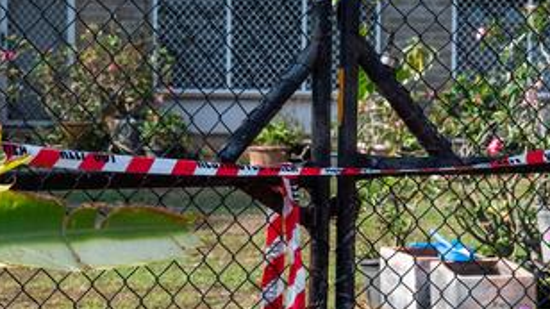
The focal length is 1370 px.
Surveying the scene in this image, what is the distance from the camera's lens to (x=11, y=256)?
207 centimetres

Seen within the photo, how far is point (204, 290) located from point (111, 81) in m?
6.07

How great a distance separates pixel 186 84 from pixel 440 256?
24.9ft

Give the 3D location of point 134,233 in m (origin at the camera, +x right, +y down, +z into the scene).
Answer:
(-0.23, 0.13, 2.22)

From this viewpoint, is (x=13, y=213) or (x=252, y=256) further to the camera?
(x=252, y=256)

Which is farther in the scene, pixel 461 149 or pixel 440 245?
pixel 461 149

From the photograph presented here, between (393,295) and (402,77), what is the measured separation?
4.34ft

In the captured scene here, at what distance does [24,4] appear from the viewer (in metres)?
14.8

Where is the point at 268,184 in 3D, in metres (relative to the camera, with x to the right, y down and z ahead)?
(-0.01, 0.07, 3.30)

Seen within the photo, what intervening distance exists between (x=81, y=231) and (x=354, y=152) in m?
1.33

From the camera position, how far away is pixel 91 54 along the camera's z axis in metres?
13.4

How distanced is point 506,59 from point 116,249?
6702 mm

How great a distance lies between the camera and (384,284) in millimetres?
7451

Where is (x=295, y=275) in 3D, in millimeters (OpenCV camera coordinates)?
(48, 286, 3241)

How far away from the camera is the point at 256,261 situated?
863 centimetres

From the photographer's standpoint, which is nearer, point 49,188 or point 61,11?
point 49,188

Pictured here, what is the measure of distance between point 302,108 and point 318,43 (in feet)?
37.1

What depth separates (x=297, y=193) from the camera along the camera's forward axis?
3.40 meters

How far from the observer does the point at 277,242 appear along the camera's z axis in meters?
3.26

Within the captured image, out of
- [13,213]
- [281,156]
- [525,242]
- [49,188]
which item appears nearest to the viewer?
[13,213]

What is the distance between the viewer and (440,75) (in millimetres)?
14004

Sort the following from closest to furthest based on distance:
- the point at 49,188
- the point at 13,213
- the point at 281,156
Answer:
1. the point at 13,213
2. the point at 49,188
3. the point at 281,156

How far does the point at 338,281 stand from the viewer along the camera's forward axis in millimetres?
3416
